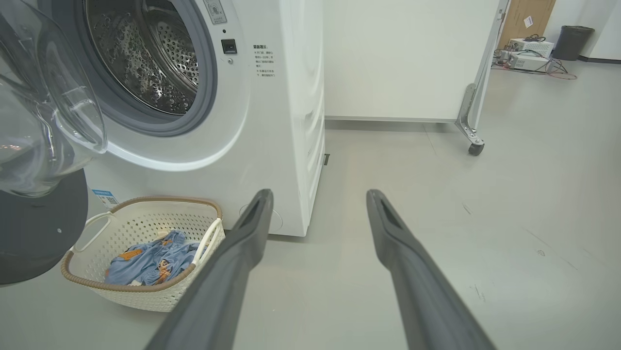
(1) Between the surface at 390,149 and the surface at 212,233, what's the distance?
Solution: 32.1 in
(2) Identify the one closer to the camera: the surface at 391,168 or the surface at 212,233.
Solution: the surface at 212,233
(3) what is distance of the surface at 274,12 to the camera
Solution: 13.1 in
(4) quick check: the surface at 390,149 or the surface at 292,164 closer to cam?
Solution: the surface at 292,164
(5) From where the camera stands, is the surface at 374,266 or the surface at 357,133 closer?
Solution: the surface at 374,266
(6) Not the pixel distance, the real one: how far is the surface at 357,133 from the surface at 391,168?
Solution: 12.5 in
